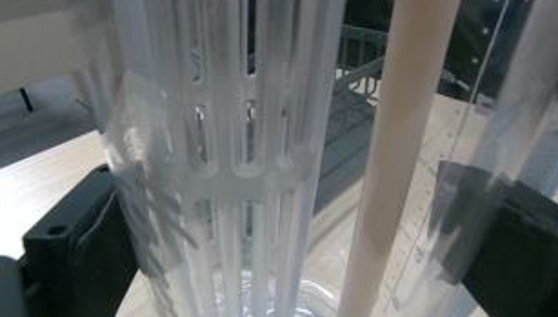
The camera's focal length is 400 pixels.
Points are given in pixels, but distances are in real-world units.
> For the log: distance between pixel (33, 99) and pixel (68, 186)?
2056 mm
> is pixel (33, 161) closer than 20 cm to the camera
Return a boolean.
false
